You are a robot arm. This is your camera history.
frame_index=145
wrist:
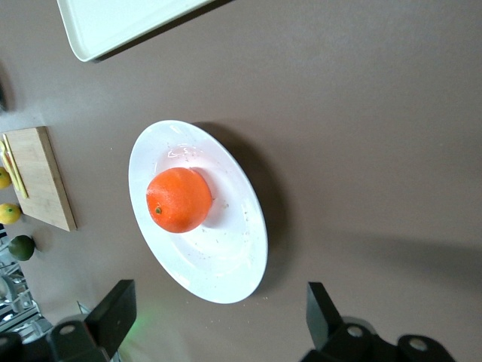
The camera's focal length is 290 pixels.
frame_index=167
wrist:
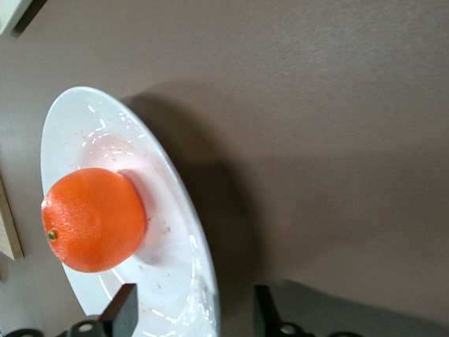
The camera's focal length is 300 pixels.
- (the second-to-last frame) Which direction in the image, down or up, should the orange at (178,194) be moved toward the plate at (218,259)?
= down
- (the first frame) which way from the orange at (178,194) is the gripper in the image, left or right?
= right
